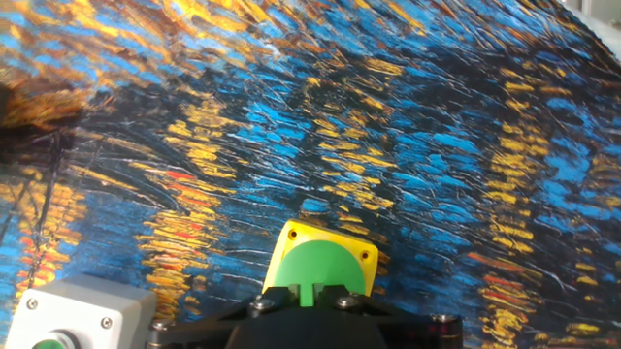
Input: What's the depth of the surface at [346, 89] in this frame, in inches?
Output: 15 inches
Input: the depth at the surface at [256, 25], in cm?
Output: 39 centimeters
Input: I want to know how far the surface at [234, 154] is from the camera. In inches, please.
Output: 15 inches
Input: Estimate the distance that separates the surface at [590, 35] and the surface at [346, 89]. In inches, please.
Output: 9 inches
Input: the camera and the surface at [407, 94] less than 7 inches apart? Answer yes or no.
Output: no
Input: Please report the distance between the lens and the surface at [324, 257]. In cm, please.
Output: 29 centimeters
